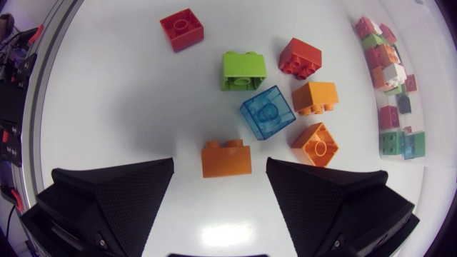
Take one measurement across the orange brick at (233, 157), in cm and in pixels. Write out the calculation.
Real size ≈ 3.1 cm
Edges: (202, 160), (250, 156)
Size in the image = √((250 − 202)² + (160 − 156)²) = 48 px
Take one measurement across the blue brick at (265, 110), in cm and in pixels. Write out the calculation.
Real size ≈ 3.0 cm
Edges: (257, 95), (277, 130)
Size in the image = √((277 − 257)² + (130 − 95)²) = 40 px
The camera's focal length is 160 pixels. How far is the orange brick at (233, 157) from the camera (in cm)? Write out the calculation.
Distance = focal length × real size / size in the image = 160 × 3.1 / 48 = 10.3 cm
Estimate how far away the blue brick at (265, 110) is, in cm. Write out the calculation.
Distance = focal length × real size / size in the image = 160 × 3.0 / 40 = 12.0 cm
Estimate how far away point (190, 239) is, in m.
0.118
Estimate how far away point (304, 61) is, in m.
0.121
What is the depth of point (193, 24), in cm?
13.6
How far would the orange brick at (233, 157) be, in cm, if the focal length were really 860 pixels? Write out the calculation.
Distance = focal length × real size / size in the image = 860 × 3.1 / 48 = 55.5 cm
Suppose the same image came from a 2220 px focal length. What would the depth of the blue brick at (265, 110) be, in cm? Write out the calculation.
Distance = focal length × real size / size in the image = 2220 × 3.0 / 40 = 166.5 cm
